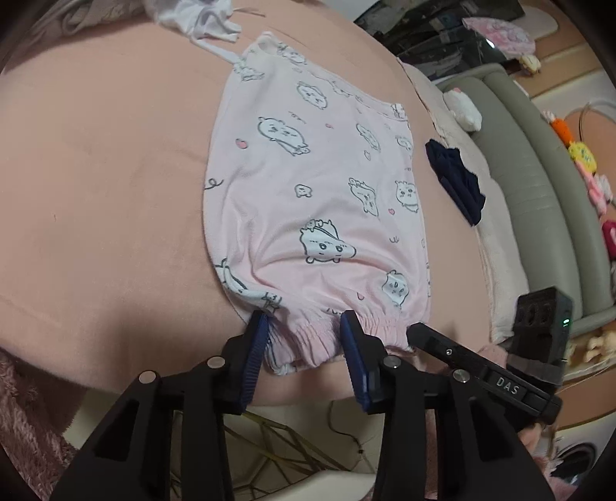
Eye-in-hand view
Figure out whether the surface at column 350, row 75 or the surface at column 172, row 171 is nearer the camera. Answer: the surface at column 172, row 171
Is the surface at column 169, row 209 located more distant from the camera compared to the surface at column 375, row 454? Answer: no
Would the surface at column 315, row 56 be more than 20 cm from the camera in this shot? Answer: yes
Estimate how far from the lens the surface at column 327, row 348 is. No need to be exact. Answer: 11 cm
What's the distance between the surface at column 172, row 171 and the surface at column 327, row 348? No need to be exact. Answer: 13 cm
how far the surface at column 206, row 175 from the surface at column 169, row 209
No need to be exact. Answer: 3 cm
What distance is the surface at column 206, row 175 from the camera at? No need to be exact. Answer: 12 cm
